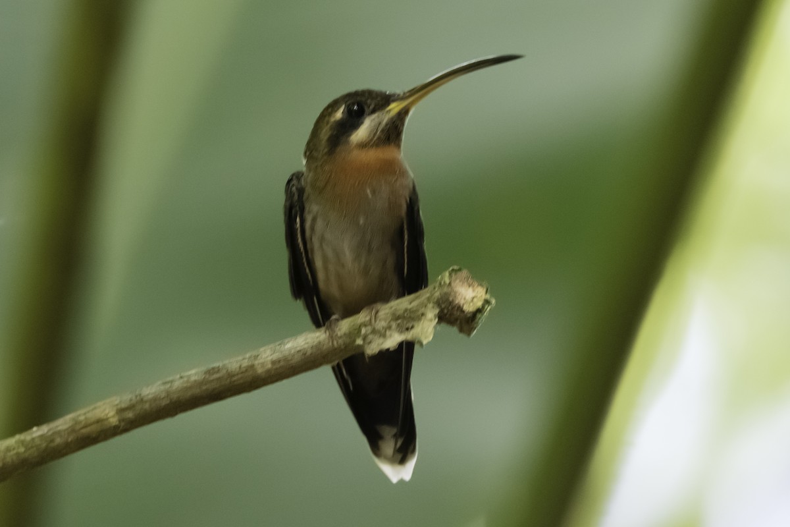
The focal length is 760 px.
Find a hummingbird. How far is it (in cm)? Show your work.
Pixel: (363, 248)
Opposite edges: (363, 89), (392, 481)
Size in pixels = sqrt((392 - 363)^2 + (481 - 89)^2) = 393 px
Real size: about 8.7 cm
Distance from the camera = focal length * real size / size in pixels = 760 * 8.7 / 393 = 16.8 cm
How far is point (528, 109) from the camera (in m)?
0.171
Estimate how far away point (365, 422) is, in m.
0.172
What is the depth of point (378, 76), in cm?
17.4
